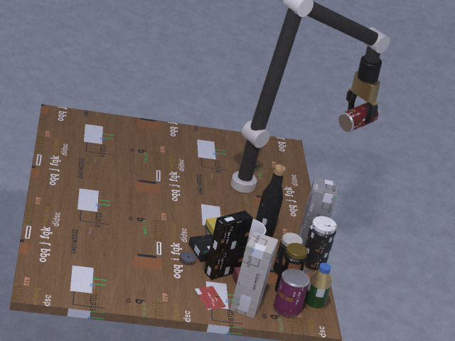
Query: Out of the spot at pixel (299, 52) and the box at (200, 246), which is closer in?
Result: box at (200, 246)
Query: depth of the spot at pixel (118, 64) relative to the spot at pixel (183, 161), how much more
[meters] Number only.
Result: 2.28
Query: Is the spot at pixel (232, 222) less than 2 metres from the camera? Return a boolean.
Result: false
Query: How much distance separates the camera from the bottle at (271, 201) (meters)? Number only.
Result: 3.20
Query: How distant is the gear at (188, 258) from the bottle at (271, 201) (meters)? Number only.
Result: 0.29
